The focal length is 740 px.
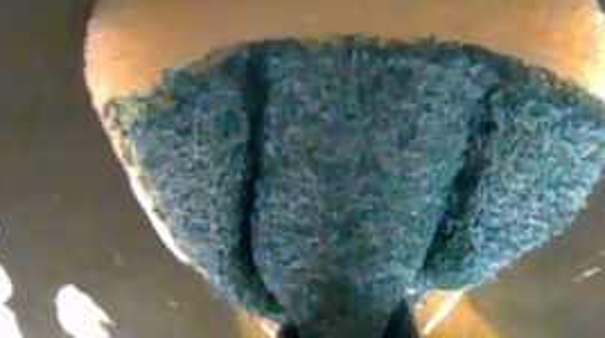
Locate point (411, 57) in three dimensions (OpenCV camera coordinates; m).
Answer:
(0.011, -0.011, 0.069)

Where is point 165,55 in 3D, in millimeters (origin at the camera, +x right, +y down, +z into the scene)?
(-13, -11, 72)

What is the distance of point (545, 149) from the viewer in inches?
2.98

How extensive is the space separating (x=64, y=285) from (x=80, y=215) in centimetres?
1.2

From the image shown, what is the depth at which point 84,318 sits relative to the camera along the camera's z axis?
0.360 feet

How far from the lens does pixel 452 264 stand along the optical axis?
8.3 centimetres

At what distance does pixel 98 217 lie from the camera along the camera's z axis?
10.2cm

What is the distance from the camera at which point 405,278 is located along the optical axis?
0.079m

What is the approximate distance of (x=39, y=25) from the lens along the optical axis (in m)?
0.089

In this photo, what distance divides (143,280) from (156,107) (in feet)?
0.135

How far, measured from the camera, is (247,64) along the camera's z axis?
7.0cm

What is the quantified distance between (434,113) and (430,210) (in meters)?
0.011

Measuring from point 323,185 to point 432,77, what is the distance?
1.5 cm

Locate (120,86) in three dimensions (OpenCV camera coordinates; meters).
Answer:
(-0.018, -0.008, 0.072)

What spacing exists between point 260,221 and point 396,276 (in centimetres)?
1.5

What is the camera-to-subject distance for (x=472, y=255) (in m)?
0.083

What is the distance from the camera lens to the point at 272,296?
8.4cm
